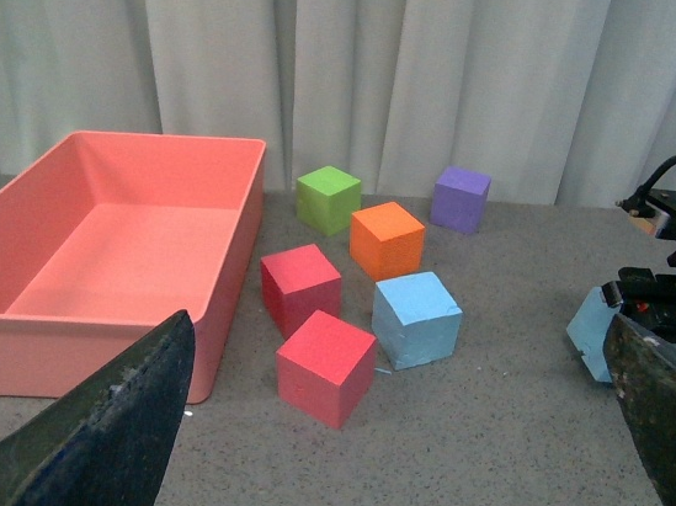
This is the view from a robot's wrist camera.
Should the gripper move right or left so that it ends up farther from the light-blue foam cube near (418, 318)?
Answer: Left
When the light-blue foam cube near (418, 318) is moved to the orange foam cube near (388, 238), is the motion up or down in the image?
Answer: Up
Determine whether a 50 centimetres forward translation of the gripper moves the fingertips beyond the point level with the light-blue foam cube near (418, 318).
Answer: Yes
